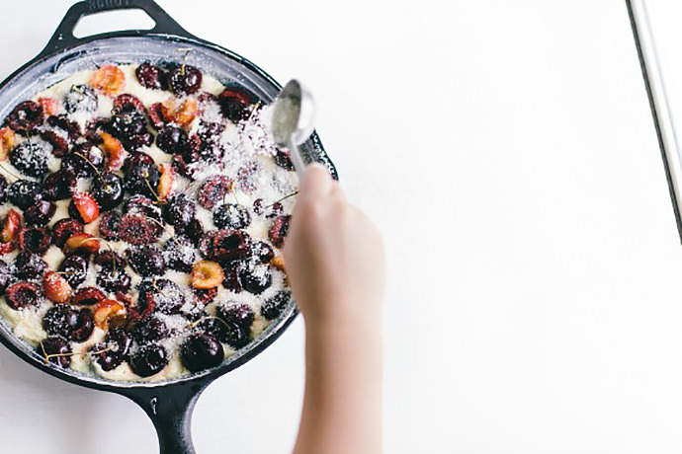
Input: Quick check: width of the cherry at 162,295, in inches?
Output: 0.9 in
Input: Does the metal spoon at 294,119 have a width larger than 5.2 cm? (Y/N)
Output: N
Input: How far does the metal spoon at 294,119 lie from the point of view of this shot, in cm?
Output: 66.2 cm
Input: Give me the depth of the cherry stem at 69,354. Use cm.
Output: 74.1 cm
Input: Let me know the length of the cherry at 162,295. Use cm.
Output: 3.2 cm
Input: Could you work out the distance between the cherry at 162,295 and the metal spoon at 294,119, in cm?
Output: 17.1 cm
